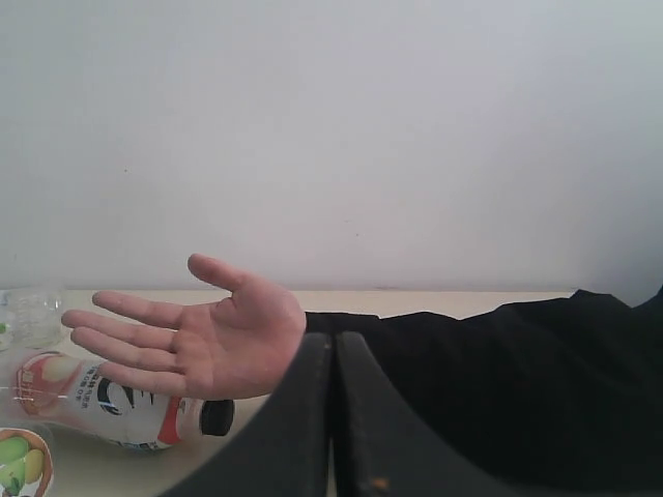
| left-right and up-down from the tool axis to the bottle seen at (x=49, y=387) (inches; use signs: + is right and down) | -8.9, 7.6 |
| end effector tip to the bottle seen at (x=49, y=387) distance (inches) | 15.2 |
